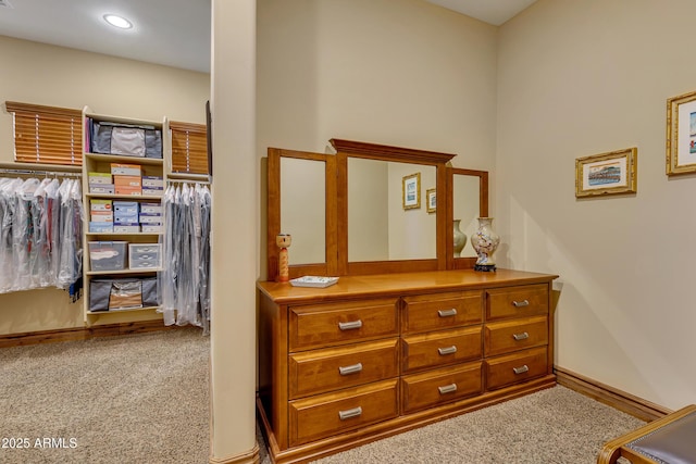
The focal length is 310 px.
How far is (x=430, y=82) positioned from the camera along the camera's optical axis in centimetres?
259

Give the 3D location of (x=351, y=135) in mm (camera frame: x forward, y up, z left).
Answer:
(2295, 714, -28)

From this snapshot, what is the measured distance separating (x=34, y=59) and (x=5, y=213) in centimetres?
157

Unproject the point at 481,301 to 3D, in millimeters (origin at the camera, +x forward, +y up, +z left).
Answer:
(1991, -445, -852)

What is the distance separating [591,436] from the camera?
170 centimetres

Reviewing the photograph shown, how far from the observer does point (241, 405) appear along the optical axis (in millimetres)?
1450

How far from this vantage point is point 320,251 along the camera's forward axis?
2.14m

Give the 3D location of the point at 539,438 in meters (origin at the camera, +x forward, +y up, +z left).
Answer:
(1.68, -1.12, -1.04)

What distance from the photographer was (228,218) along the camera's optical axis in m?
1.42

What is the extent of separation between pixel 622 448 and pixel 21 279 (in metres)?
4.20

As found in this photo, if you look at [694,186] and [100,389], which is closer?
[694,186]

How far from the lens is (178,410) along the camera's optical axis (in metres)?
1.95

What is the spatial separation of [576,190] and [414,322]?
1.58 m

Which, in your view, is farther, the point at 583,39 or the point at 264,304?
the point at 583,39

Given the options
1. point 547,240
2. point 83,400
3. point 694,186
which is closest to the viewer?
point 694,186

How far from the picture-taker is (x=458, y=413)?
1895mm

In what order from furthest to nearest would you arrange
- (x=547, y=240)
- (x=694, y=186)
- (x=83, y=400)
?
(x=547, y=240) → (x=83, y=400) → (x=694, y=186)

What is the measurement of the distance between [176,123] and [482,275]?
3467 millimetres

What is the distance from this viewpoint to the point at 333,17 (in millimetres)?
2232

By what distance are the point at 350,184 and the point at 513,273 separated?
4.74ft

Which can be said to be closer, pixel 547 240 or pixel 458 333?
pixel 458 333

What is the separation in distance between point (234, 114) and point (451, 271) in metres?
1.99

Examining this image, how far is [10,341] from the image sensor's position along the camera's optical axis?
2996 mm
